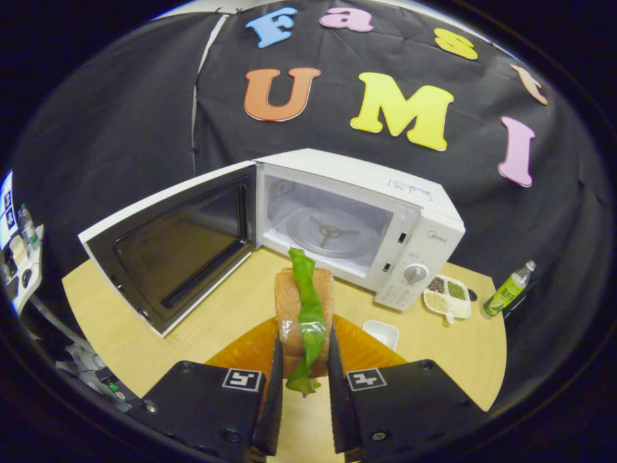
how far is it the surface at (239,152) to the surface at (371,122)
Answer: Roughly 0.522 meters in a straight line.
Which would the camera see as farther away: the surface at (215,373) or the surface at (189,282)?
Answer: the surface at (189,282)
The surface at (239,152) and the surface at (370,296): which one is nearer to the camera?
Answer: the surface at (370,296)
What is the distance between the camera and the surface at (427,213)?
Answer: Looks like 0.286 meters.
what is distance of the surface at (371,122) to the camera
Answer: Approximately 0.592 meters.
